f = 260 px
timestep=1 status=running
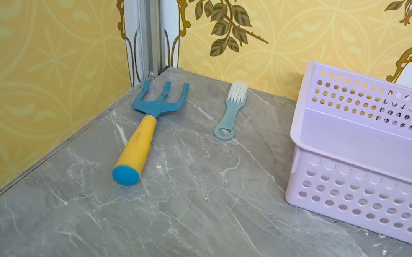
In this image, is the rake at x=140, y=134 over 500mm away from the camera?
no
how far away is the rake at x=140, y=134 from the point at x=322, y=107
It's about 309mm.
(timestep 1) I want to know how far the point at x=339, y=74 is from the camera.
Roughly 405mm from the viewpoint.
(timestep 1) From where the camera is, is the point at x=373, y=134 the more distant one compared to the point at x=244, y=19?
no
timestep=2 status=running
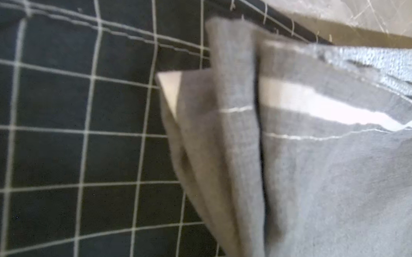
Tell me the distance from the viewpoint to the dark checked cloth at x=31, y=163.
It's about 86mm away.
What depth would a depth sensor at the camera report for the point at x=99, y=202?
The point at x=99, y=202 sits about 96mm away.
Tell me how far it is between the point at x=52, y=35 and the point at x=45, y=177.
I'd say 39mm.
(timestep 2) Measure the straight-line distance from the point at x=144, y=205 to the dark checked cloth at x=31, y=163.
I get 36mm.
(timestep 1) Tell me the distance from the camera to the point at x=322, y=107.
That's 439mm.
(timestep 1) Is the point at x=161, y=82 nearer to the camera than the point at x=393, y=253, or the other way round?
I'd say the point at x=393, y=253.
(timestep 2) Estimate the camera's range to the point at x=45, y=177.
88mm, roughly.
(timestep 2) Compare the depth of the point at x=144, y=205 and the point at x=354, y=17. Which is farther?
The point at x=354, y=17 is farther.
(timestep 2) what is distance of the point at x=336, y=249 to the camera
115mm, roughly.
